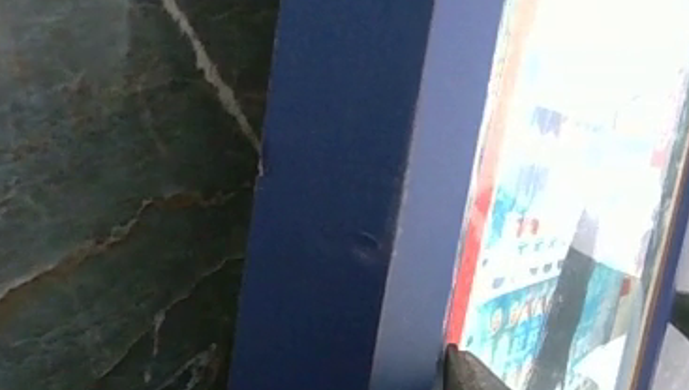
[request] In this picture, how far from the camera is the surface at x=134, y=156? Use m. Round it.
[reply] 0.13
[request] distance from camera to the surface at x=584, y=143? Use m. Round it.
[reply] 0.26
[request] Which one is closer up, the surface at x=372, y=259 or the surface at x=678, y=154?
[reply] surface at x=372, y=259
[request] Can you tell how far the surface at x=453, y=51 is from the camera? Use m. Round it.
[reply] 0.11
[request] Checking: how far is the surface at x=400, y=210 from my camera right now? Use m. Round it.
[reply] 0.11
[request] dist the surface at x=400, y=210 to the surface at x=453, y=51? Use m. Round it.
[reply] 0.02
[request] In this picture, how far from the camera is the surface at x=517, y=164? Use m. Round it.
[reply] 0.22
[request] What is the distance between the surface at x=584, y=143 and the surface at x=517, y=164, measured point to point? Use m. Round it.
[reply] 0.05
